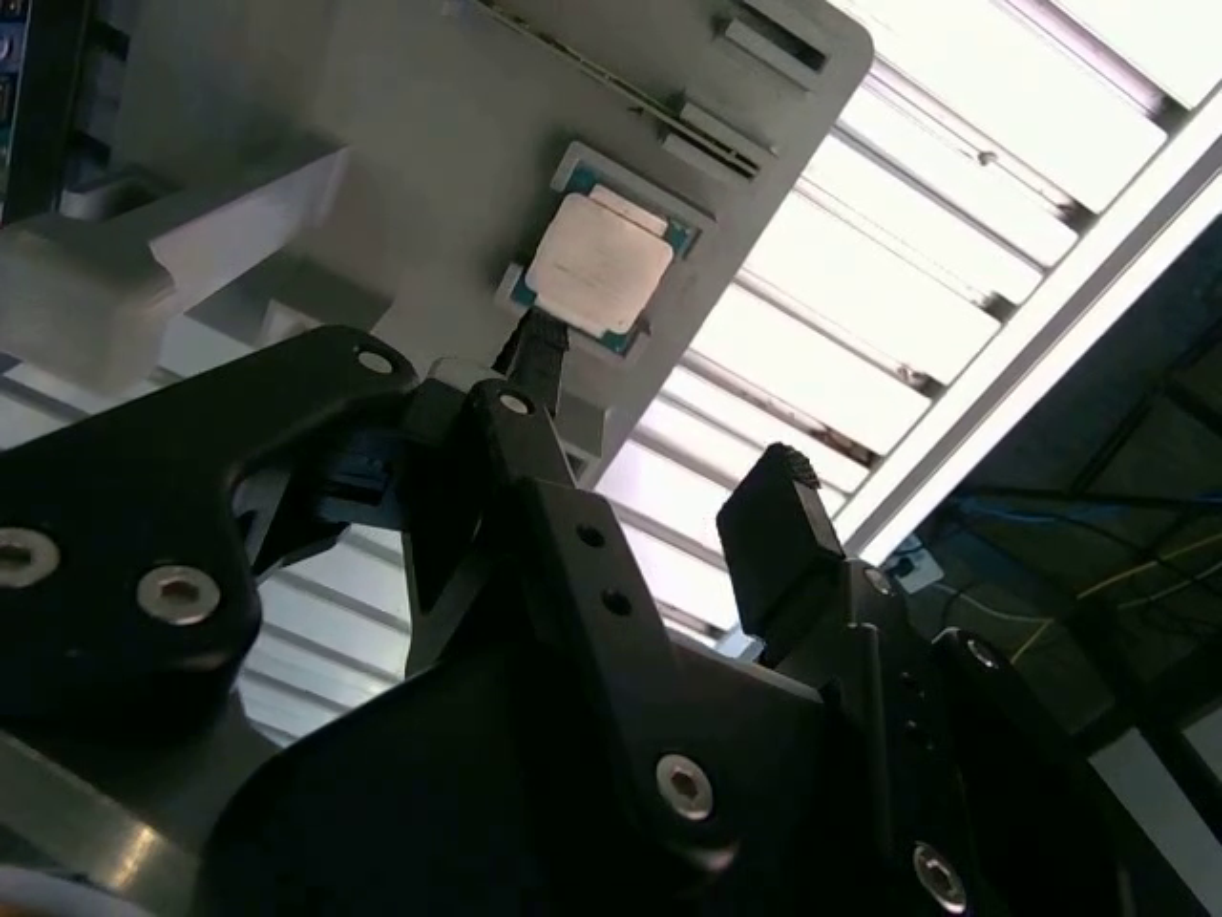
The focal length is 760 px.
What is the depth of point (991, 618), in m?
1.44
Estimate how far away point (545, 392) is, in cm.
12.7
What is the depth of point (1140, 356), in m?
1.14
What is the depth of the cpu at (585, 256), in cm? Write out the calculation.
True size ≈ 4.3 cm
Opposite edges: (544, 233), (652, 294)
Apparent size = sqrt((652 - 544)^2 + (294 - 233)^2) = 124 px
Distance from the camera = focal length * true size / apparent size = 760 * 4.3 / 124 = 26.4 cm
